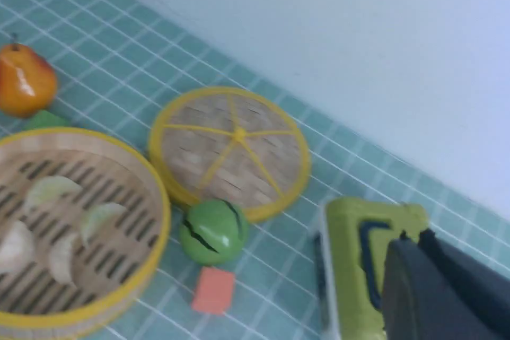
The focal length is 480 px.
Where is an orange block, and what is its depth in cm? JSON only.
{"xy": [212, 298], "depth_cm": 45.6}
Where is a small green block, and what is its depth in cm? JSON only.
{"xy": [45, 120], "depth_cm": 53.5}
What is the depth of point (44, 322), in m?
0.374
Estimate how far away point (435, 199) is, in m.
0.655
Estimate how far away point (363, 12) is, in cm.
57.9
